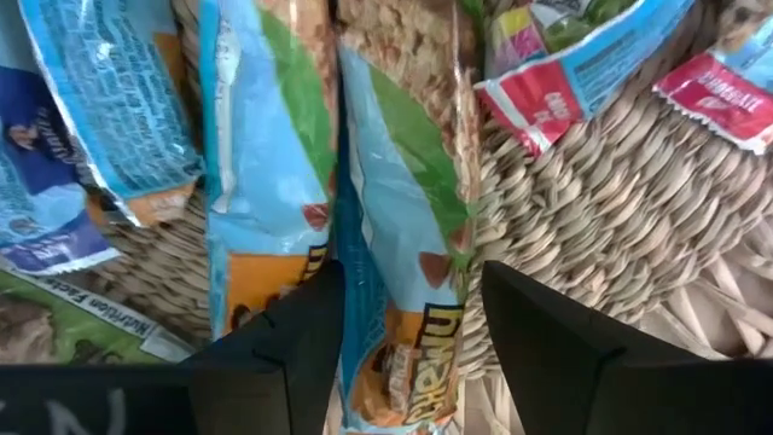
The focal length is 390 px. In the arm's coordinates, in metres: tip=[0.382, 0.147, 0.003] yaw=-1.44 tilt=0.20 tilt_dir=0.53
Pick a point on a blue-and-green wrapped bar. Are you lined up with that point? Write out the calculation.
Blue-and-green wrapped bar: pixel (399, 218)
Spot straight below the gripper: (421, 281)
Error right in the image ≈ -0.005 m
Error up in the image ≈ 0.021 m
Image right, in the arm's axes = (cos(yaw), sin(yaw)) = (cos(-1.44), sin(-1.44)) = (0.130, -0.991)
Image up, in the arm's axes = (-sin(yaw), cos(yaw)) = (0.991, 0.130)
Move = error right * image right + error up * image up = -0.005 * (0.130, -0.991) + 0.021 * (0.991, 0.130) = (0.020, 0.008) m
New position = tip + move = (0.382, 0.147) + (0.020, 0.008) = (0.402, 0.155) m
Length of the move = sqrt(0.020^2 + 0.008^2) = 0.022 m
Lined up (within 0.02 m)? 0.022 >= 0.02, so no
